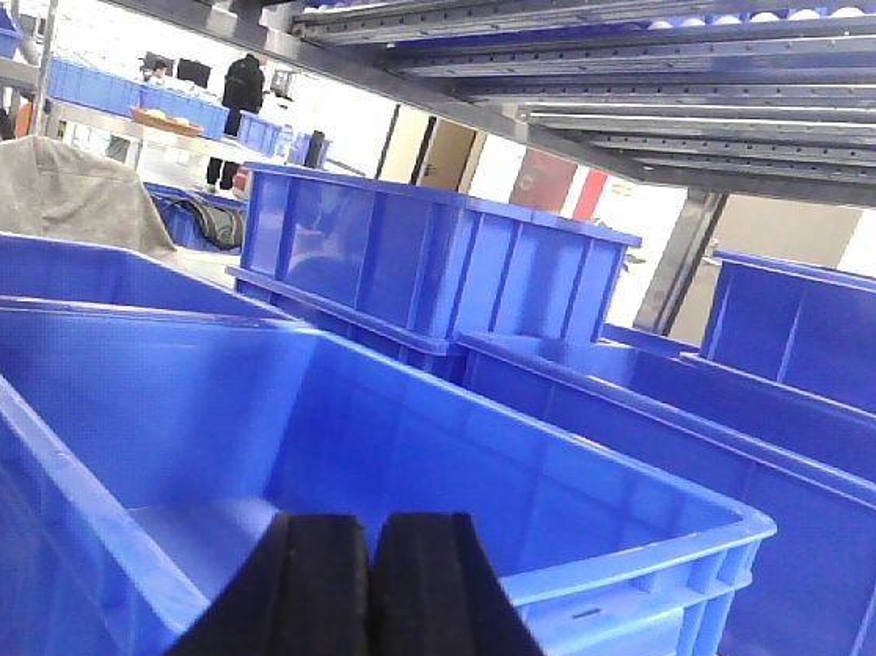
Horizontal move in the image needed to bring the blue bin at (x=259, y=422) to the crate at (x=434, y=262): right.
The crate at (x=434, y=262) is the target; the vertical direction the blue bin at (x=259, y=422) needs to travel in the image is up.
